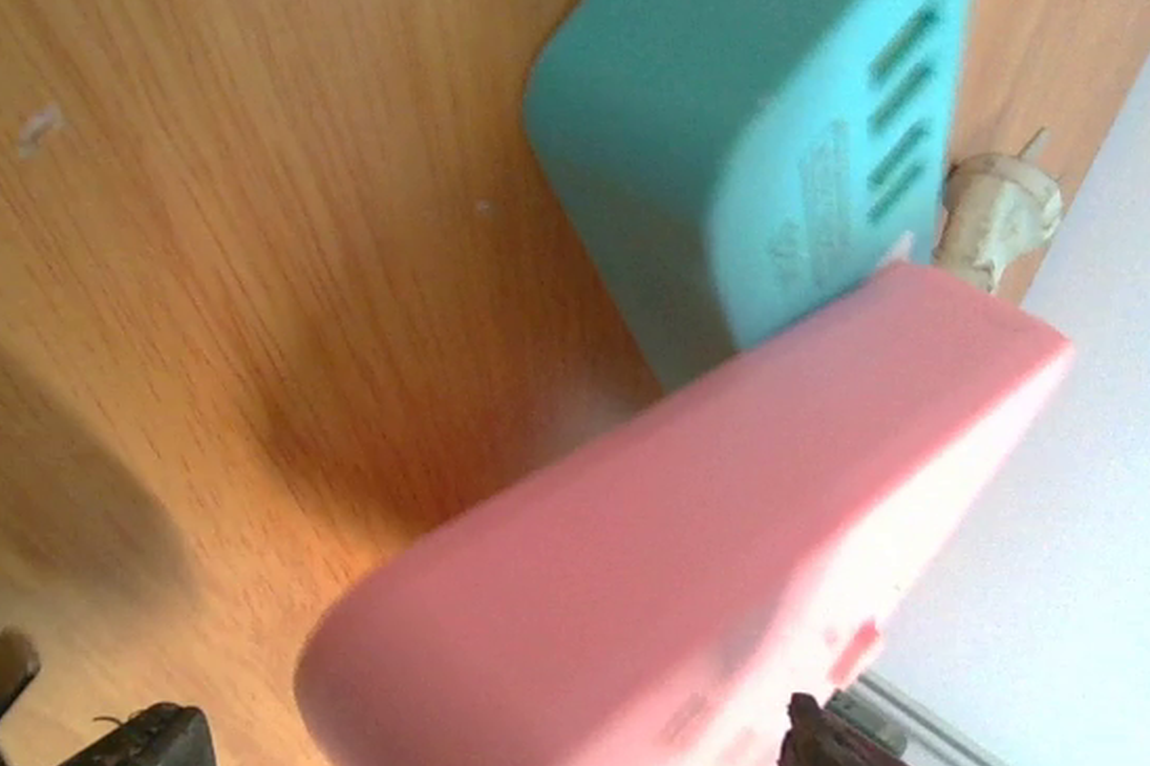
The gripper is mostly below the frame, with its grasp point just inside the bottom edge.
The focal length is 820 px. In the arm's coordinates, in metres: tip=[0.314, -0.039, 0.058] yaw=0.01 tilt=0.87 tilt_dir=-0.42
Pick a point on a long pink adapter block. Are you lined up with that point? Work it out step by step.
Long pink adapter block: at (552, 691)
Where the gripper would land if lowered vertically: (488, 750)
Gap right in the picture: about 0.002 m
Gap up in the picture: about 0.019 m
Picture right, in the arm's axes = (cos(yaw), sin(yaw)) = (cos(0.01), sin(0.01)) = (1.000, 0.010)
Picture up, in the arm's axes = (-sin(yaw), cos(yaw)) = (-0.010, 1.000)
Move = gap right * picture right + gap up * picture up = 0.002 * (1.000, 0.010) + 0.019 * (-0.010, 1.000) = (0.002, 0.019) m
New position = tip + move = (0.314, -0.039) + (0.002, 0.019) = (0.316, -0.020) m
Length of the move = sqrt(0.002^2 + 0.019^2) = 0.019 m
Lined up (within 0.02 m)? 0.019 < 0.02, so yes
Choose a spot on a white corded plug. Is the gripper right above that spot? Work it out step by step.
White corded plug: at (1004, 204)
Where the gripper would land if lowered vertically: (488, 750)
Gap right in the picture: about 0.239 m
Gap up in the picture: about -0.025 m, ignoring height (the point only appears above the landing spot because of the viewpoint)
Picture right, in the arm's axes = (cos(yaw), sin(yaw)) = (cos(0.01), sin(0.01)) = (1.000, 0.010)
Picture up, in the arm's axes = (-sin(yaw), cos(yaw)) = (-0.010, 1.000)
Move = gap right * picture right + gap up * picture up = 0.239 * (1.000, 0.010) + (-0.025) * (-0.010, 1.000) = (0.239, -0.023) m
New position = tip + move = (0.314, -0.039) + (0.239, -0.023) = (0.553, -0.062) m
Length of the move = sqrt(0.239^2 + (-0.023)^2) = 0.240 m
Lined up (within 0.02 m)? 0.240 >= 0.02, so no
